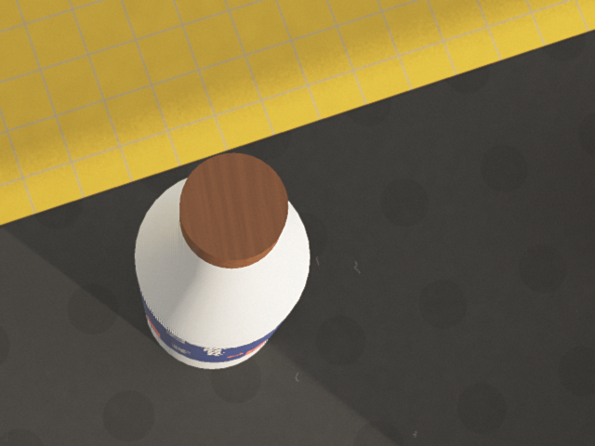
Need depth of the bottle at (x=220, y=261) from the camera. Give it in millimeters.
365
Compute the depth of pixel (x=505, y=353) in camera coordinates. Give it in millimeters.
597
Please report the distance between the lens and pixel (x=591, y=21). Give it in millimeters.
1590
